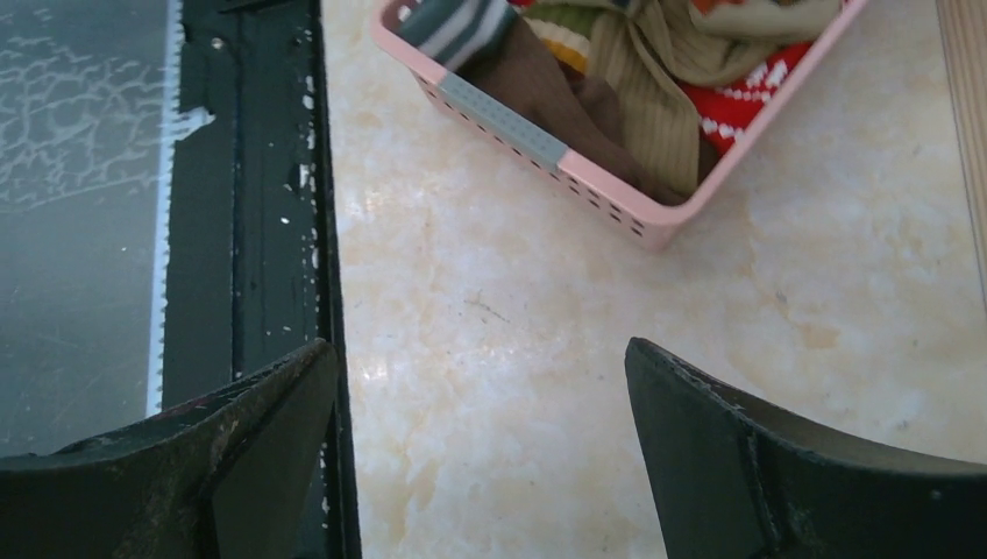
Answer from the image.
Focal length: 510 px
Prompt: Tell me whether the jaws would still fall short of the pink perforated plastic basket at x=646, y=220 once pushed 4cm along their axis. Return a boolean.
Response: True

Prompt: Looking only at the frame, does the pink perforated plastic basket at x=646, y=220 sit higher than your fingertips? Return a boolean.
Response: True

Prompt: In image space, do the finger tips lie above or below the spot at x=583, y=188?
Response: Below

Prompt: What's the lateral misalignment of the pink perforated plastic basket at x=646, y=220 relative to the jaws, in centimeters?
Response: 7cm right

